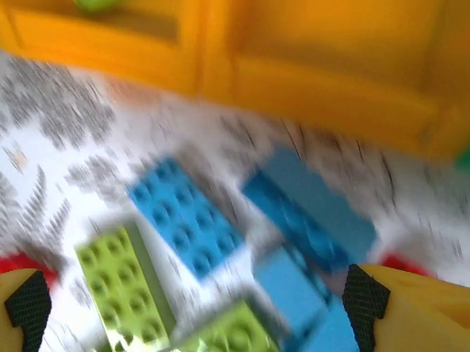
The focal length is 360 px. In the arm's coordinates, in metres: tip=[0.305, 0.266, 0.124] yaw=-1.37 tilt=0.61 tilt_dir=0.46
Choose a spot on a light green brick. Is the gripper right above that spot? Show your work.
Light green brick: pixel (235, 340)
Spot straight below the gripper: (226, 243)
Gap right in the image ≈ 0.003 m
Gap up in the image ≈ -0.051 m
Image right, in the arm's axes = (cos(yaw), sin(yaw)) = (cos(-1.37), sin(-1.37)) = (0.199, -0.980)
Image up, in the arm's axes = (-sin(yaw), cos(yaw)) = (0.980, 0.199)
Move = gap right * image right + gap up * image up = 0.003 * (0.199, -0.980) + (-0.051) * (0.980, 0.199) = (-0.049, -0.013) m
Target = tip + move = (0.305, 0.266) + (-0.049, -0.013) = (0.256, 0.253) m
Distance to move = sqrt((-0.049)^2 + (-0.013)^2) = 0.051 m
Lined up (within 0.02 m)? 0.051 >= 0.02, so no
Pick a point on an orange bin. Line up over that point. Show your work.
Orange bin: pixel (346, 29)
Spot straight below the gripper: (226, 243)
Gap right in the image ≈ 0.069 m
Gap up in the image ≈ 0.115 m
Image right, in the arm's axes = (cos(yaw), sin(yaw)) = (cos(-1.37), sin(-1.37)) = (0.199, -0.980)
Image up, in the arm's axes = (-sin(yaw), cos(yaw)) = (0.980, 0.199)
Move = gap right * image right + gap up * image up = 0.069 * (0.199, -0.980) + 0.115 * (0.980, 0.199) = (0.126, -0.045) m
Target = tip + move = (0.305, 0.266) + (0.126, -0.045) = (0.431, 0.221) m
Distance to move = sqrt(0.126^2 + (-0.045)^2) = 0.134 m
Lined up already (within 0.02 m)? 0.134 >= 0.02, so no
